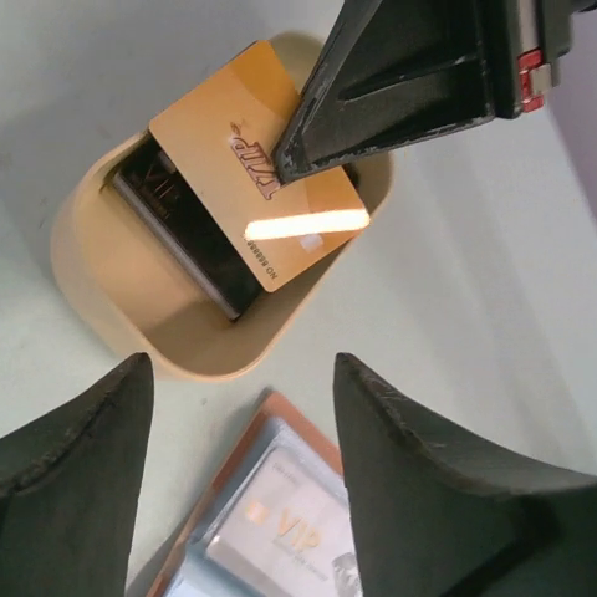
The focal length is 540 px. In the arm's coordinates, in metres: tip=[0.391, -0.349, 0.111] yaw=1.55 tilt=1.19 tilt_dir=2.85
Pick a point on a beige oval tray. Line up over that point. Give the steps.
Beige oval tray: pixel (126, 285)
Spot straight below the gripper: (112, 385)
Offset right in the picture ~ 0.001 m
Offset up in the picture ~ 0.043 m
Picture right, in the arm's axes = (cos(yaw), sin(yaw)) = (cos(1.55), sin(1.55)) = (0.021, 1.000)
Picture up, in the arm's axes = (-sin(yaw), cos(yaw)) = (-1.000, 0.021)
Move = offset right * picture right + offset up * picture up = 0.001 * (0.021, 1.000) + 0.043 * (-1.000, 0.021) = (-0.043, 0.002) m
Target = tip + move = (0.391, -0.349) + (-0.043, 0.002) = (0.348, -0.347) m
Length of the move = sqrt((-0.043)**2 + 0.002**2) = 0.043 m
Lined up before the move (within 0.02 m)? 0.043 >= 0.02, so no
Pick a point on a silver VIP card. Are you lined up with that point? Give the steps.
Silver VIP card: pixel (282, 546)
Spot straight below the gripper: (112, 385)
Offset right in the picture ~ 0.080 m
Offset up in the picture ~ -0.072 m
Picture right, in the arm's axes = (cos(yaw), sin(yaw)) = (cos(1.55), sin(1.55)) = (0.021, 1.000)
Picture up, in the arm's axes = (-sin(yaw), cos(yaw)) = (-1.000, 0.021)
Move = offset right * picture right + offset up * picture up = 0.080 * (0.021, 1.000) + (-0.072) * (-1.000, 0.021) = (0.074, 0.078) m
Target = tip + move = (0.391, -0.349) + (0.074, 0.078) = (0.465, -0.271) m
Length of the move = sqrt(0.074**2 + 0.078**2) = 0.108 m
Lined up (within 0.02 m)? 0.108 >= 0.02, so no
